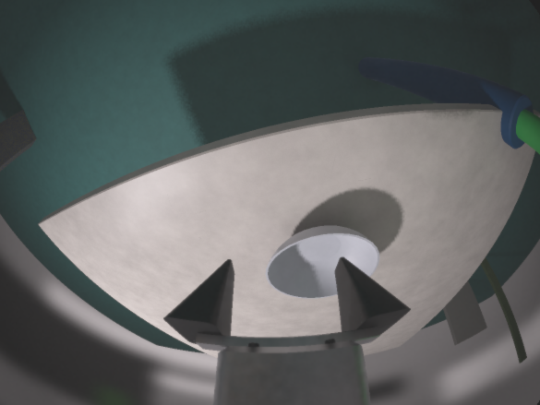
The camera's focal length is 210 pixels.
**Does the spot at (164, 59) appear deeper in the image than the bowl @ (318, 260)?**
Yes

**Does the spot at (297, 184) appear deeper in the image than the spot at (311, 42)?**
No

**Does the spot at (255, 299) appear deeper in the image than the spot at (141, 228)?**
Yes

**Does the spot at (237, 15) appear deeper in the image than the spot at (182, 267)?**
Yes

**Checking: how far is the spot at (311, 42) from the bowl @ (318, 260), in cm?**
74.1

